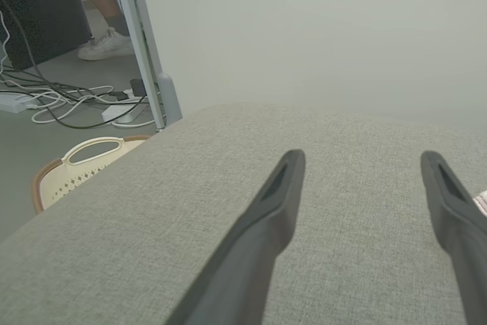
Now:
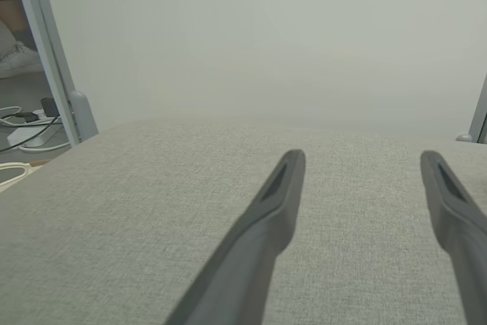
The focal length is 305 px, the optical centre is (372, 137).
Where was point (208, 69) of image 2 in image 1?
[283, 55]
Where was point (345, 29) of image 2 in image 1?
[423, 15]
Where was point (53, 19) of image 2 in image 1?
[145, 5]
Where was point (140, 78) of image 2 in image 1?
[220, 63]
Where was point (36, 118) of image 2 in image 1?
[126, 97]
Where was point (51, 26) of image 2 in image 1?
[143, 12]
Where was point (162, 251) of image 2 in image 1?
hidden
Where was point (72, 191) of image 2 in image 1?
[173, 170]
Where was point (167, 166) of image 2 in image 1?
[259, 150]
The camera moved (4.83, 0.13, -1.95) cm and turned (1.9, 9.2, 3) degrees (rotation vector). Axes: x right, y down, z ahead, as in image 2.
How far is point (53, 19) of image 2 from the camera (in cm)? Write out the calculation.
In image 1: (145, 5)
Lens distortion: too large to triangulate
Depth ≈ 66.0 cm
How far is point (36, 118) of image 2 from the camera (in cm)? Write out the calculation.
In image 1: (126, 97)
Lens distortion: too large to triangulate
Depth ≈ 103.7 cm
